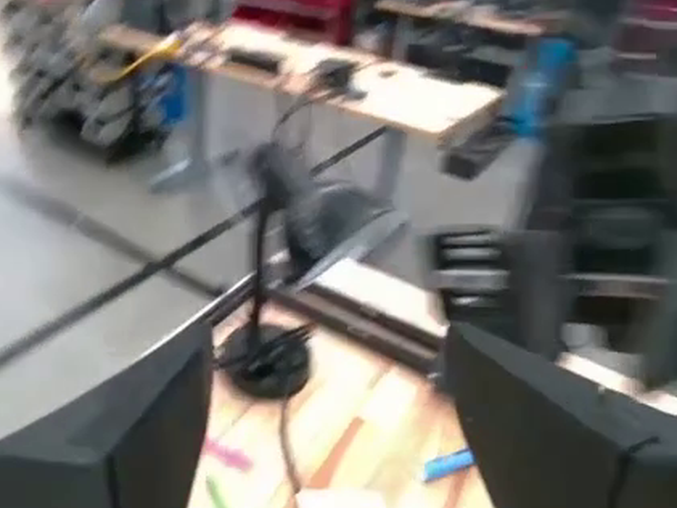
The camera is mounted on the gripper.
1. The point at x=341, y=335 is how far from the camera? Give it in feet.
about 2.6 ft
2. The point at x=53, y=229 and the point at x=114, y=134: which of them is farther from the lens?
the point at x=114, y=134
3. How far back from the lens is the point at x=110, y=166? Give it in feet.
about 9.9 ft
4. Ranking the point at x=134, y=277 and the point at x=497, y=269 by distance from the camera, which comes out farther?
the point at x=134, y=277
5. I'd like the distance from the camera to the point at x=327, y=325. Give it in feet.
about 2.6 ft
